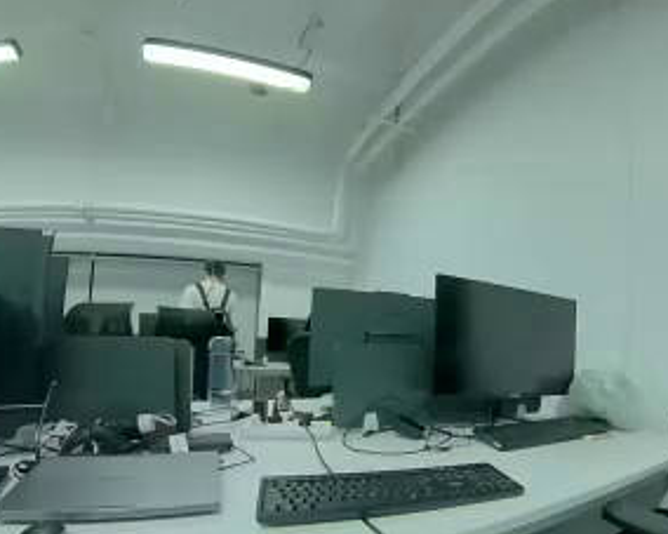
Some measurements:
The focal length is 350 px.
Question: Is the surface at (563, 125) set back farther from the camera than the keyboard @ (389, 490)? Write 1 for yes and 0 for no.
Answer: 1

